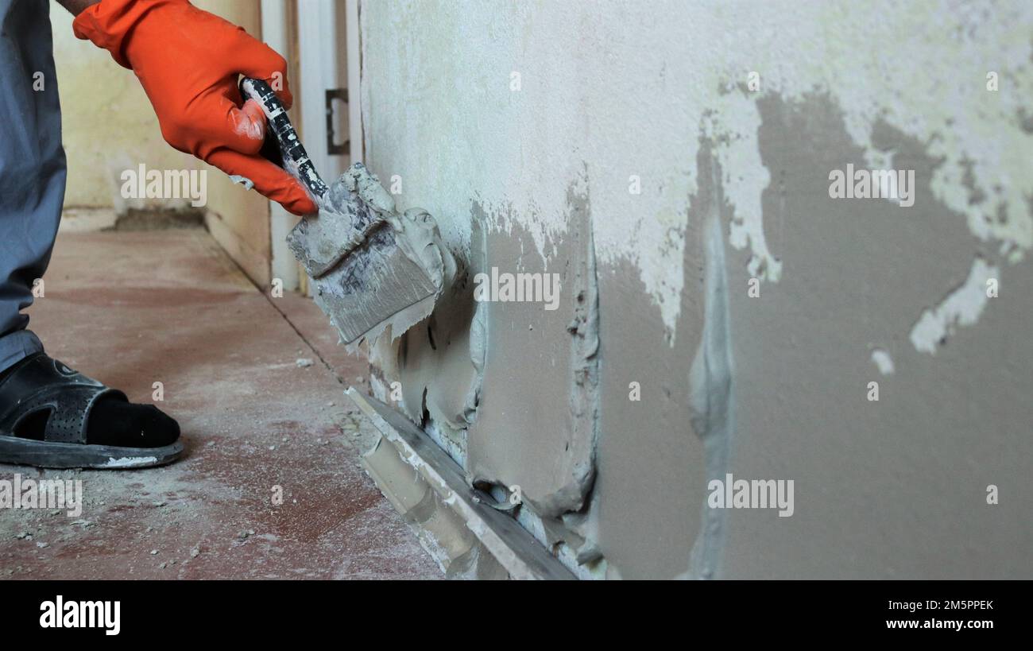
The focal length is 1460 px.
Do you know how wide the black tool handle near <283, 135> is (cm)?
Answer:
Roughly 2.6cm.
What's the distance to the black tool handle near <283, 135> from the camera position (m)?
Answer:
I'd say 1.054m.
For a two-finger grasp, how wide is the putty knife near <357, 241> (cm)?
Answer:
9.1cm
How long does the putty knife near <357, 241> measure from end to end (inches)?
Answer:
8.3in or so.
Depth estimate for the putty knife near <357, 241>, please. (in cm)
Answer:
102.0cm.
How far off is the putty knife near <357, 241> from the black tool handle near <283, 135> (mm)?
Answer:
Around 102mm.
